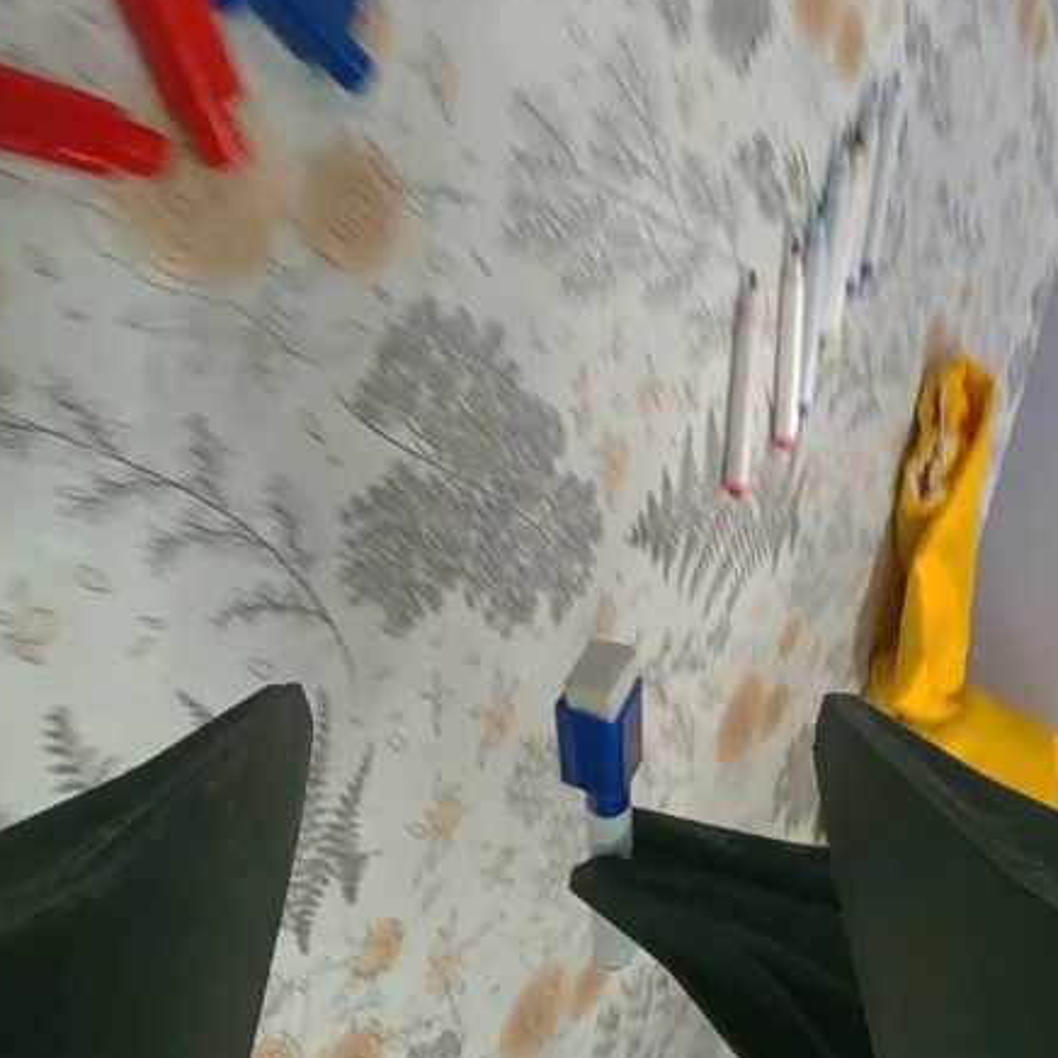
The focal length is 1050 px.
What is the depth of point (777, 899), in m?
0.200
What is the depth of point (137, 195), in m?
0.198
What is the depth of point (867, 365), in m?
0.532
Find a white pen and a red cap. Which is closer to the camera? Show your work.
White pen: at (753, 362), depth ≈ 41.2 cm
Red cap: at (30, 117), depth ≈ 16.8 cm
Comparison: 16.8 < 41.2
Closer: red cap
